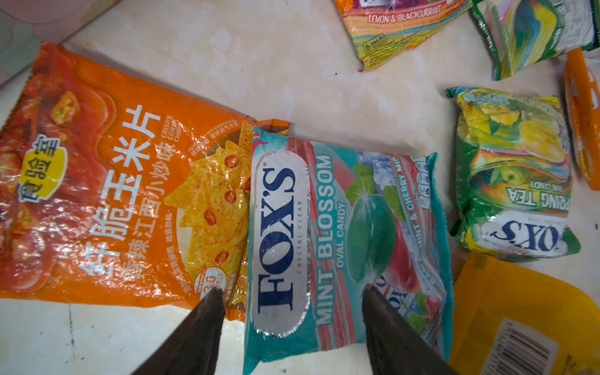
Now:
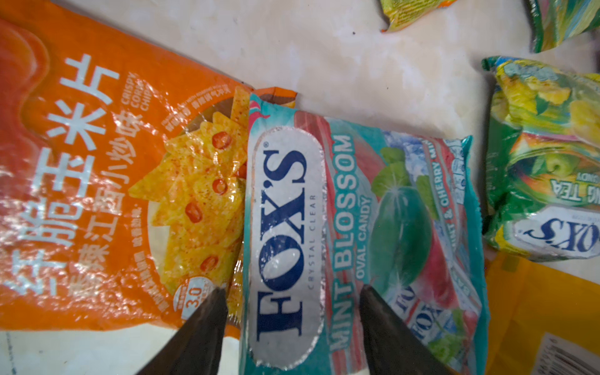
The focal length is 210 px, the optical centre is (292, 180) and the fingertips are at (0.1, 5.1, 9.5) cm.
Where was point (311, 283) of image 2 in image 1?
[299, 269]
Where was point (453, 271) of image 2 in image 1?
[422, 265]
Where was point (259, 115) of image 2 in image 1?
[260, 142]
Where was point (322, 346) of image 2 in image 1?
[309, 320]
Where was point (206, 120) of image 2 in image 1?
[220, 146]
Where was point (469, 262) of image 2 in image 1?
[439, 259]
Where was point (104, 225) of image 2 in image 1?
[146, 226]
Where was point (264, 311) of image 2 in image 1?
[264, 289]
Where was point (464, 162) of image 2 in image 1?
[428, 174]
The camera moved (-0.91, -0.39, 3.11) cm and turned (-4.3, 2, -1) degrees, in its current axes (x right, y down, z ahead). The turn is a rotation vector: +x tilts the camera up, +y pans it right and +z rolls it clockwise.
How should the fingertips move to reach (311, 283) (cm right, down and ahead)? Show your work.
In image 1: (299, 269)
Lens distortion: small
Without the rotation = (299, 269) rotated by (4.3, -2, 1) degrees = (290, 251)
Disparity in y = 251 − 283 = -32 px
Pixels from centre = 251 − 180 = 71 px
Depth = (focal length × move down − pixels from centre × move ahead) ÷ disparity = (210 × (-0.39) − 71 × 3.11) ÷ (-32) = (-81.9 − 220.81) ÷ (-32) = -302.71 ÷ (-32) = 9.5 cm
Right of the camera ≈ 0.9 cm
Down from the camera ≈ 4.3 cm
From the fingertips = (right, down, depth) − fingertips = (0.9, 4.3, 9.5) − (0.1, 5.1, 9.5) = (0.8, -0.8, 0.0) cm
Would the fingertips close on that exact spot? yes
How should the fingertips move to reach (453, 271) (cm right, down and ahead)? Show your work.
In image 1: (422, 265)
Lens distortion: small
Without the rotation = (422, 265) rotated by (4.3, -2, 1) degrees = (407, 248)
Disparity in x = 407 − 453 = -46 px
Pixels from centre = 407 − 292 = 115 px
Depth = (focal length × move right − pixels from centre × move ahead) ÷ disparity = (210 × (-0.91) − 115 × 3.11) ÷ (-46) = (-191.1 − 357.65) ÷ (-46) = -548.75 ÷ (-46) = 11.9 cm
Right of the camera ≈ 9.2 cm
Down from the camera ≈ 4.8 cm
From the fingertips = (right, down, depth) − fingertips = (9.2, 4.8, 11.9) − (0.1, 5.1, 9.5) = (9.1, -0.3, 2.4) cm
Would the fingertips close on that exact spot? no
